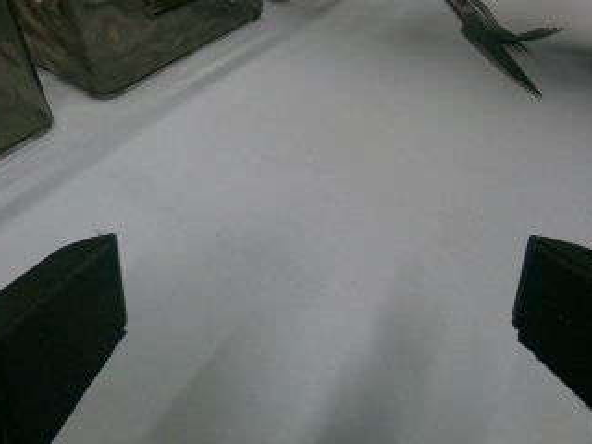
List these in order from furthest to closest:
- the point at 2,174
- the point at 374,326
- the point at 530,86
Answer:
the point at 530,86
the point at 2,174
the point at 374,326

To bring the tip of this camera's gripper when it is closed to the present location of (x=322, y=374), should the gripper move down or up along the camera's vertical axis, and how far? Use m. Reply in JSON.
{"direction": "down", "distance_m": 0.041}

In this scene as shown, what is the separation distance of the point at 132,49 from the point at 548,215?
220mm

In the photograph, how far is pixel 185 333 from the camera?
0.13 meters

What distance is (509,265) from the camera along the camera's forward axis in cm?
17.0

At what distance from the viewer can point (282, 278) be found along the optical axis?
0.492ft

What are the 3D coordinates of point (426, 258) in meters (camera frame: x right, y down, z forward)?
(0.053, 0.015, 0.166)

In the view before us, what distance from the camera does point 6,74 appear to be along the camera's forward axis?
0.507 feet

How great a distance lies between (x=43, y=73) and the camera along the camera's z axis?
0.693 feet

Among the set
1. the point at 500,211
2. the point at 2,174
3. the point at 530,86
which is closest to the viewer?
the point at 2,174

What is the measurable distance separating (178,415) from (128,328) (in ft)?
0.11

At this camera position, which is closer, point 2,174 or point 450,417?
point 450,417

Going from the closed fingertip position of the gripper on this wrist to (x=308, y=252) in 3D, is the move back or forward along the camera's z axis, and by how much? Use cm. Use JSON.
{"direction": "forward", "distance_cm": 4.5}

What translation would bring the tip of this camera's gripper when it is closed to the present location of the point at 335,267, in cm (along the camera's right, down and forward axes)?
(0.9, 1.0, 4.3)

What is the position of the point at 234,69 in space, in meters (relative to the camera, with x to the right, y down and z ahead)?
(-0.037, -0.091, 0.239)

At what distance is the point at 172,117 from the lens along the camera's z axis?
0.20m

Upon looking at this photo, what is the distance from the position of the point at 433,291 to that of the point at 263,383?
2.92 inches

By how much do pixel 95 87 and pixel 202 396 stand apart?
0.16 metres

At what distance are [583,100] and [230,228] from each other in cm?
25.8

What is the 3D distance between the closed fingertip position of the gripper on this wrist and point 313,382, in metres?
0.04

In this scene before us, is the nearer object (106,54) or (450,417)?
(450,417)

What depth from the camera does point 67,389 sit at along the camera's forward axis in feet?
0.22

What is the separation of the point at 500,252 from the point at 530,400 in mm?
62

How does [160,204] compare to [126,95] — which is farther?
[126,95]

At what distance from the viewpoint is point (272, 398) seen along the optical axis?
122 millimetres

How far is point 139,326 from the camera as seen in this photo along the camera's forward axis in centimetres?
13.0

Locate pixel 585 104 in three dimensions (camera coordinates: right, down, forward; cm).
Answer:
(19.0, -7.7, 26.8)
